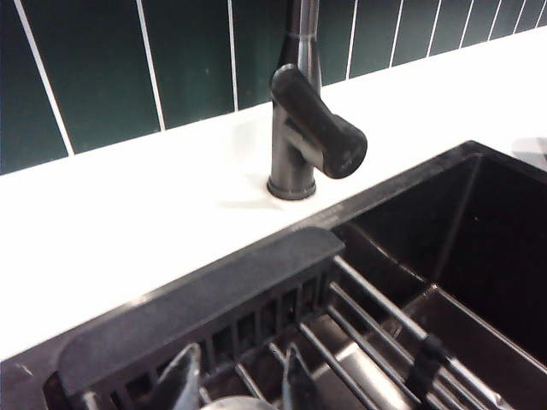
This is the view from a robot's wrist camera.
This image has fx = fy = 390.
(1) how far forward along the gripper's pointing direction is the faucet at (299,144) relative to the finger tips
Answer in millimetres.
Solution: 233
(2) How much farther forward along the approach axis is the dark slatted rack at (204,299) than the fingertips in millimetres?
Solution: 136
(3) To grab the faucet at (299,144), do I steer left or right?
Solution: right
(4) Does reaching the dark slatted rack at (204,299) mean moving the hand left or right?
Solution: left
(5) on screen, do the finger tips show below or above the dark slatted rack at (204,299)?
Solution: below
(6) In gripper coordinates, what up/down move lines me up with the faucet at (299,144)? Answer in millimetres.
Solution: 29 down
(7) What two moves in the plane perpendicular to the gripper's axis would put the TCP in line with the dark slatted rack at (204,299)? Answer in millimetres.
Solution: 44 left, then 105 down
